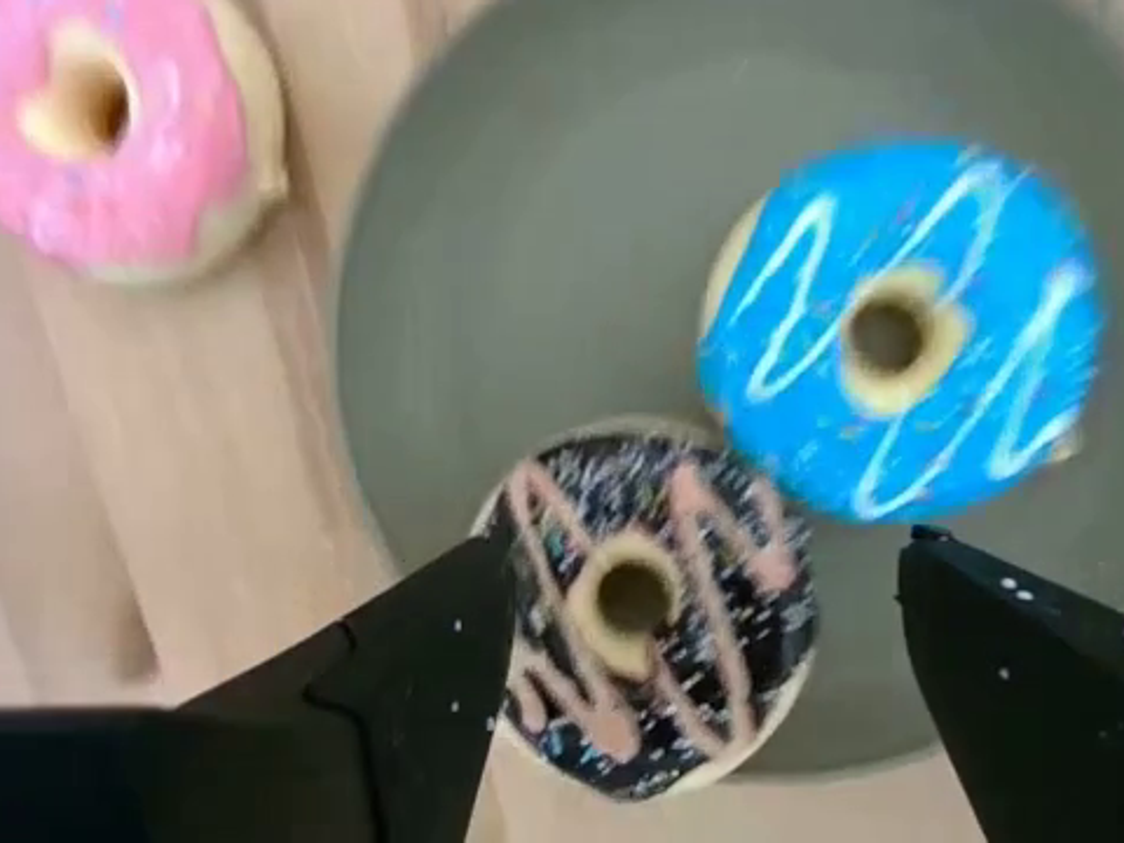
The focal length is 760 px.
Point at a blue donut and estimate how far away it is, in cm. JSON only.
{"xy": [919, 230], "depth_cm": 14.7}
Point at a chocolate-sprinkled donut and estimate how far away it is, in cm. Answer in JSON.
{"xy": [659, 553], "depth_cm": 15.0}
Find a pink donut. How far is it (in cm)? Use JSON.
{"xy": [111, 92], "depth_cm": 18.6}
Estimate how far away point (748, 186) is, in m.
0.181
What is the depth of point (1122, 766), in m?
0.062
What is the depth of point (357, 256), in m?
0.190
